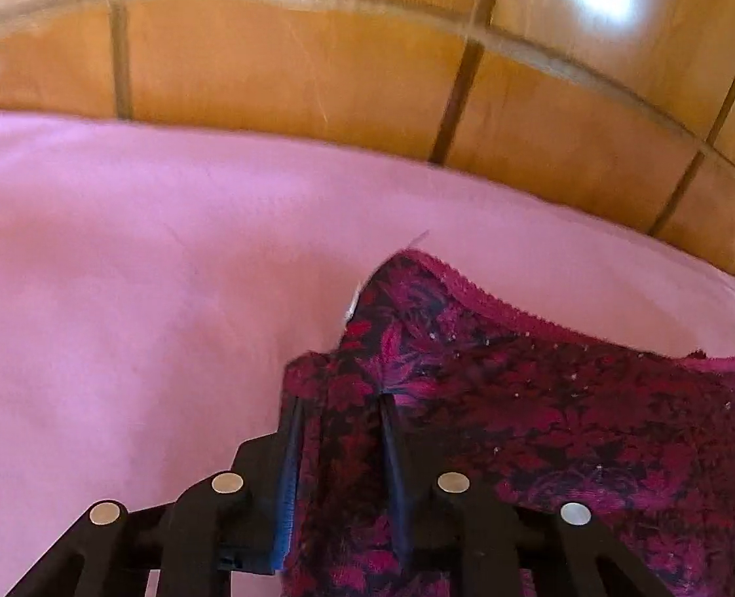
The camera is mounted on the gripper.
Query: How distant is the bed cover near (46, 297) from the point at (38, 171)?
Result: 17.8 cm
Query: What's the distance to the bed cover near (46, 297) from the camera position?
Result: 18.1 cm
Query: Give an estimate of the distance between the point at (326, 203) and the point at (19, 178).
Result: 28.6 cm
